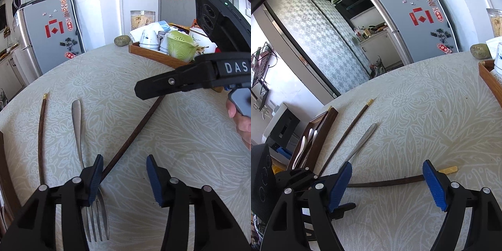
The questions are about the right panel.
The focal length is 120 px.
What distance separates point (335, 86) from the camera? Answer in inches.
41.5
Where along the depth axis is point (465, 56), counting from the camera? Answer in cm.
22.4
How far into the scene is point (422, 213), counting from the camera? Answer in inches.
3.7
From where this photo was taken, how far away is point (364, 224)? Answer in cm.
11.6
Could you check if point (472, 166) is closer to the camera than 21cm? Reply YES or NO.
YES
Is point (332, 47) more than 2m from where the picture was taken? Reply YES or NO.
NO
